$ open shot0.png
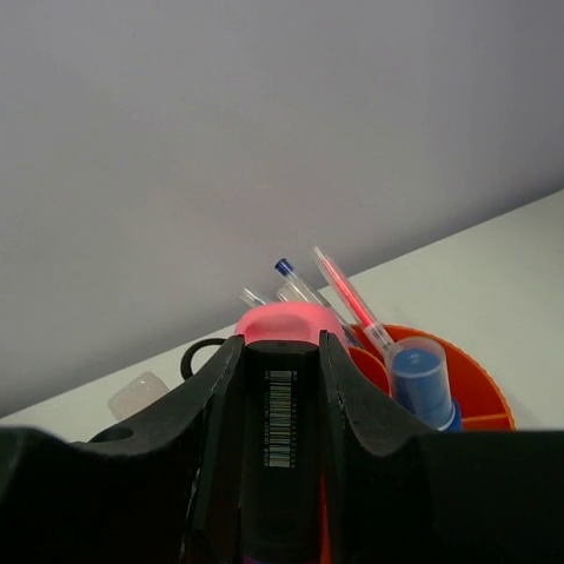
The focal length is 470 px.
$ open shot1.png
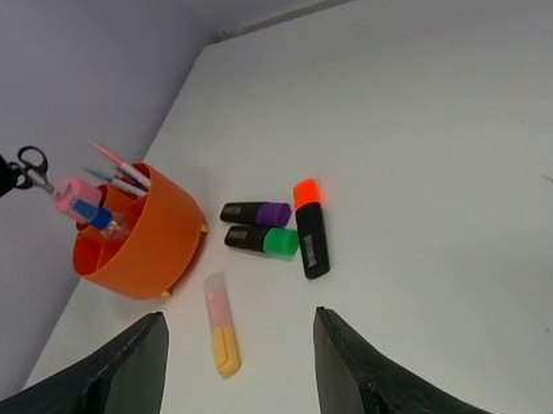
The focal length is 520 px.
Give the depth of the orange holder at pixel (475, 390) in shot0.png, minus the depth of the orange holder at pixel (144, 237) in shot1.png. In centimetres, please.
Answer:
-33.6 cm
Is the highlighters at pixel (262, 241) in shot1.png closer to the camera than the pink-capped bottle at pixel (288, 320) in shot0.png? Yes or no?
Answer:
No
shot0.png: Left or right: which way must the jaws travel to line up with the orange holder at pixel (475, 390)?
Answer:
Right
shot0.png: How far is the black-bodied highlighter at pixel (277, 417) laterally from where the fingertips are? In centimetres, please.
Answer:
Left 0.1 cm
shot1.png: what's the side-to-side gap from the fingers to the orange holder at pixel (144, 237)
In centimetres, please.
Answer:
Left 11.1 cm
